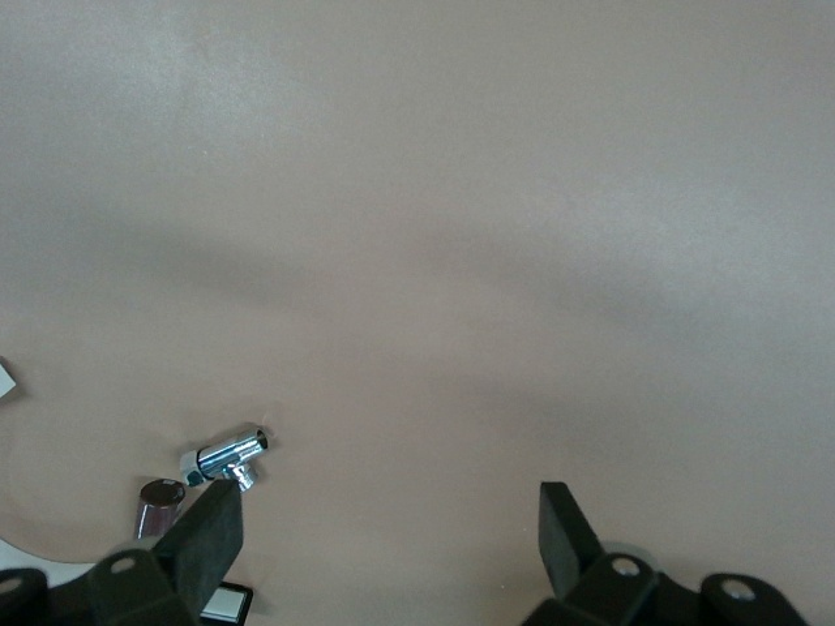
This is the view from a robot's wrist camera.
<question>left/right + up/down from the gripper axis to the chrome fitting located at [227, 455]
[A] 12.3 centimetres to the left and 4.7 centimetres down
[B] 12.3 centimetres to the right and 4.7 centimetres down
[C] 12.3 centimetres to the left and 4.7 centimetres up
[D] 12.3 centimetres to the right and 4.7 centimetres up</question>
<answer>[A]</answer>
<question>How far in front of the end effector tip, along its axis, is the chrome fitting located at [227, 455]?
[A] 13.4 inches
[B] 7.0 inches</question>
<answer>[B]</answer>
